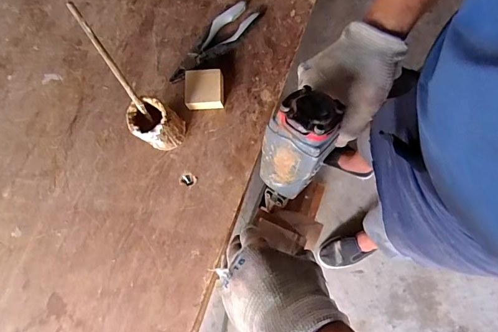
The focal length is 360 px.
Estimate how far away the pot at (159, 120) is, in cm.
56.7
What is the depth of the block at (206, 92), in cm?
61.3
